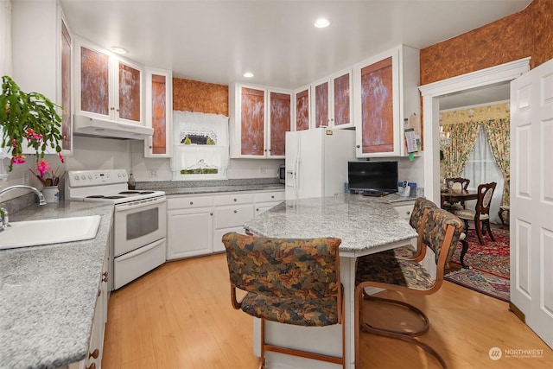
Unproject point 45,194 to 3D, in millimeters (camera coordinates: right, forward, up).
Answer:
(-2013, 2549, -90)

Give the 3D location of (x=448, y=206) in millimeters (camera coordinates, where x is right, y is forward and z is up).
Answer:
(2953, 5039, -387)

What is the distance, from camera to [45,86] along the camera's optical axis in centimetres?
209

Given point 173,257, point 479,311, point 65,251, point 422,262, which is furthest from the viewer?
point 173,257

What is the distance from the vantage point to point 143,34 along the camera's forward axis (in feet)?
9.06

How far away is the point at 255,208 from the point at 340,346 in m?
2.76

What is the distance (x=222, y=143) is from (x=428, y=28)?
2.93m

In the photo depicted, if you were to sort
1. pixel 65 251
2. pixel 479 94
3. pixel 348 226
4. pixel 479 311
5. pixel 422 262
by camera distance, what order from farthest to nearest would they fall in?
pixel 479 94, pixel 422 262, pixel 479 311, pixel 348 226, pixel 65 251

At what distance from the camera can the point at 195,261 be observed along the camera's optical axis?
143 inches

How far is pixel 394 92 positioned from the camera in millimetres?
3119

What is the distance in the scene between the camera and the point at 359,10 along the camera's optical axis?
2.37m

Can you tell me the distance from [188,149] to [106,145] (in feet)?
3.43

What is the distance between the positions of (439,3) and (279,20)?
127cm

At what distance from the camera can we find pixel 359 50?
124 inches

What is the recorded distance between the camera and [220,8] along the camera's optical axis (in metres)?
2.32

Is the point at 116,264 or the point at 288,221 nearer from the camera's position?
the point at 288,221

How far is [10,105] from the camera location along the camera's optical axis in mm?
1049

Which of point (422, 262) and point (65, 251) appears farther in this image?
point (422, 262)

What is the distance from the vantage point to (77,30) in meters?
2.64

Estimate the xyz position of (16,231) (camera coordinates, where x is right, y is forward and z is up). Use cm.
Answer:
(-135, 152, -24)

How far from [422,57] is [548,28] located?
1149 millimetres

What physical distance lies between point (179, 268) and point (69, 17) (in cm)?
261

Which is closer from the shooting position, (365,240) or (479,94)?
(365,240)
